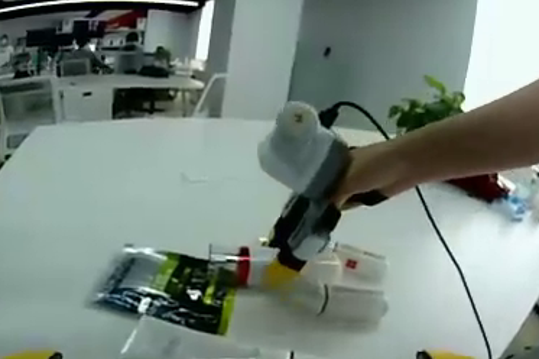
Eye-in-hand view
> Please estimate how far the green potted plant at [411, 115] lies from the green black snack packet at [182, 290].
approximately 40.1 in
